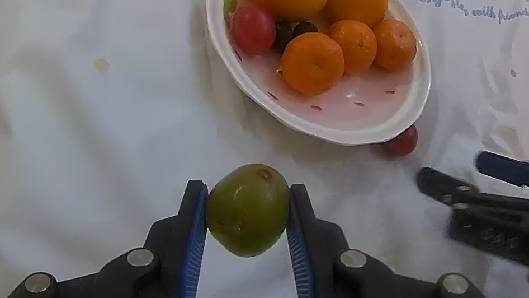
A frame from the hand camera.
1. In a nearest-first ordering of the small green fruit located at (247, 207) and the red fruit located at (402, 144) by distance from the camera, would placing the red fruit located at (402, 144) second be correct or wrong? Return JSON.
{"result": "correct"}
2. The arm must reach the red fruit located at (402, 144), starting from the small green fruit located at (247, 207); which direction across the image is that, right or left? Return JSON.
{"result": "right"}
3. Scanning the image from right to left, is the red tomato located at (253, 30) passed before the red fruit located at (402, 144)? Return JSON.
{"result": "no"}
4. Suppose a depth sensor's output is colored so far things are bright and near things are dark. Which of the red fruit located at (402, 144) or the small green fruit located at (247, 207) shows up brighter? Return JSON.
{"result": "the red fruit"}
